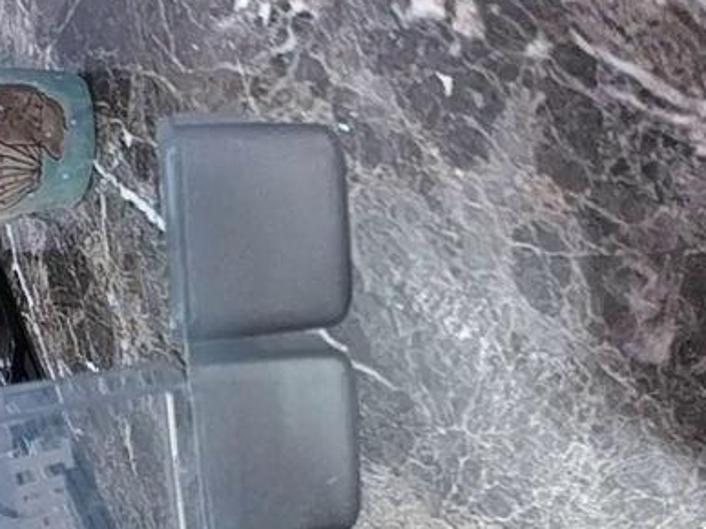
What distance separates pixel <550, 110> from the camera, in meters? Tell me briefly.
Looking through the camera, pixel <550, 110> is about 0.124 meters away.
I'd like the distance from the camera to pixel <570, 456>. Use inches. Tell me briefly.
The distance between the lens and pixel <570, 456> is 5.0 inches.
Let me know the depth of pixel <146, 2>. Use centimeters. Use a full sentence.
From where the picture was taken, pixel <146, 2> is about 24.2 centimeters away.
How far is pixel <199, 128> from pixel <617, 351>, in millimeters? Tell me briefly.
Pixel <199, 128> and pixel <617, 351> are 91 millimeters apart.
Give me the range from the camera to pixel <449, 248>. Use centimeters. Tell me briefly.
The distance between the lens and pixel <449, 248> is 14.6 centimeters.
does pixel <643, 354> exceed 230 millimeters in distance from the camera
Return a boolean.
False
